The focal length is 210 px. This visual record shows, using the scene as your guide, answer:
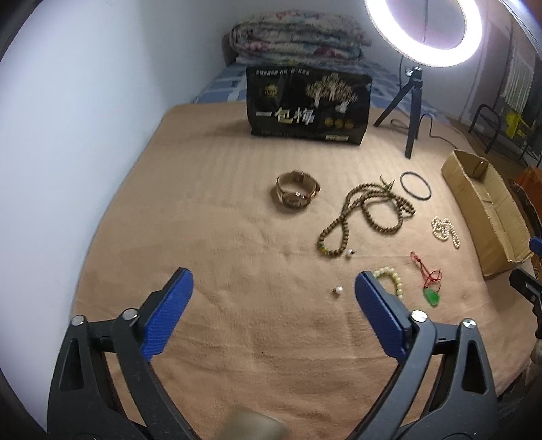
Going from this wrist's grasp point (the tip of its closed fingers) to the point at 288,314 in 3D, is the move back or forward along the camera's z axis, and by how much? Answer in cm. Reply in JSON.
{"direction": "forward", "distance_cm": 7.7}

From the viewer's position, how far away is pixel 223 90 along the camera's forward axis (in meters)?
0.649

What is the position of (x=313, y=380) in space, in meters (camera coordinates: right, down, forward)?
(0.043, 0.174, 0.161)

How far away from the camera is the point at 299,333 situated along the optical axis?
195 mm

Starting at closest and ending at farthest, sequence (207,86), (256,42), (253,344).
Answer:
(253,344) → (207,86) → (256,42)

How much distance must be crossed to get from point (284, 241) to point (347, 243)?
8.2 cm

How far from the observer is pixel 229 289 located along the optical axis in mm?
226

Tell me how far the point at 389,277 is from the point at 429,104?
0.923 metres

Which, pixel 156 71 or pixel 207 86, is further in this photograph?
pixel 207 86

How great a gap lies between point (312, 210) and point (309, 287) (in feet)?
0.368

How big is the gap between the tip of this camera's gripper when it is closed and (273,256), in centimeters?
12.1

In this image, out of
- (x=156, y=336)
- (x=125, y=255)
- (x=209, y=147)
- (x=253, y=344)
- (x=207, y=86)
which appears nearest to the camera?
(x=156, y=336)

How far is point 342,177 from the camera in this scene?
0.331 meters

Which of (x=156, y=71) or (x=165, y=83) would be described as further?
(x=165, y=83)

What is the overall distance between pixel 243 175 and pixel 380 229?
0.229 m

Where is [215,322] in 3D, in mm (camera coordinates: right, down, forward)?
(-62, 121, 203)

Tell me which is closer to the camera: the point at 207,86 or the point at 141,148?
the point at 141,148

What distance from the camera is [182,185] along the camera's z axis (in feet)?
1.071

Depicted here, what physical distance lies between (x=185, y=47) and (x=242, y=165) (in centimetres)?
54.3

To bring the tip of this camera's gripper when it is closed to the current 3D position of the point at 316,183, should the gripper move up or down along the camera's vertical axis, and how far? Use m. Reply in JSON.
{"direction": "up", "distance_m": 0.078}

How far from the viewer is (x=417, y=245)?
24.6 cm

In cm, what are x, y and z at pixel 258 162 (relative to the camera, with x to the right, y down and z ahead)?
(-2.2, -8.9, 35.7)

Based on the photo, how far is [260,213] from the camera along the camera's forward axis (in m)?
0.289

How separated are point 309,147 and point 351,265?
9.43 inches

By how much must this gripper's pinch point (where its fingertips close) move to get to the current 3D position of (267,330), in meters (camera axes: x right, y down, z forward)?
(-0.004, 0.091, 0.067)

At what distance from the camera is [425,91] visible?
4.008 feet

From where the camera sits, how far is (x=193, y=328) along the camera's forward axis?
197 mm
